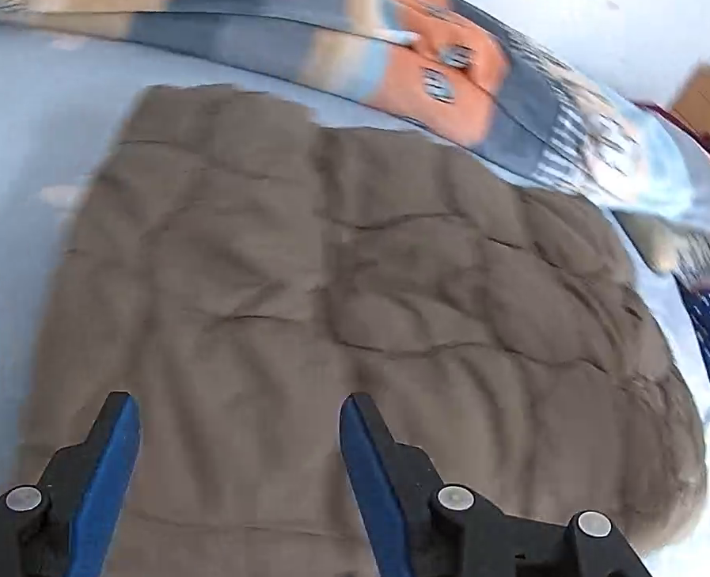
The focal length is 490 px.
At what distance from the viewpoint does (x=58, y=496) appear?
0.220 ft

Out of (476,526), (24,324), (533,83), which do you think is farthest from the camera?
(533,83)

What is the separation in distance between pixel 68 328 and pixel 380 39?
1.772 feet

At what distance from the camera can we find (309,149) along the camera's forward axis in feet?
0.97

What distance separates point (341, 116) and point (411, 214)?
0.33 meters

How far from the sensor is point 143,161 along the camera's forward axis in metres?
0.25

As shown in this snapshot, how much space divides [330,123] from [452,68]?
207 millimetres

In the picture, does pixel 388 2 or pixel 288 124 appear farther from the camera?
pixel 388 2

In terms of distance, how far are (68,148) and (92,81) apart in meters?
0.12

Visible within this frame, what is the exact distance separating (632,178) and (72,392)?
0.81m

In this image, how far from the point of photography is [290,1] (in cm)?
51.8

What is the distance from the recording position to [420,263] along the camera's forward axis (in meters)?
0.28

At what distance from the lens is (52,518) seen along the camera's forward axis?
62mm

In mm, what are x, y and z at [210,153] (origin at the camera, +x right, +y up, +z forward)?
(-81, 78, 265)

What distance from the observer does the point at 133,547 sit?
143mm

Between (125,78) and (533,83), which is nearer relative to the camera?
(125,78)

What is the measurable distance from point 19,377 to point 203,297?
0.413ft

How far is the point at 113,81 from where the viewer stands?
0.44m

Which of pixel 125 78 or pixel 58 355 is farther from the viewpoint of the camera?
pixel 125 78

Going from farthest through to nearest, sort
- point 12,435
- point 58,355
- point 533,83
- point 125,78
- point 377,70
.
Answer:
point 533,83
point 377,70
point 125,78
point 12,435
point 58,355

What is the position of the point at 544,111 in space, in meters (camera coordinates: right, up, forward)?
(0.298, 0.256, 0.663)

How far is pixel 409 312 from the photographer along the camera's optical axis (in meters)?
0.25

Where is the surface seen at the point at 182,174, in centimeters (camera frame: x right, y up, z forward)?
(-9.5, 6.4, 25.5)
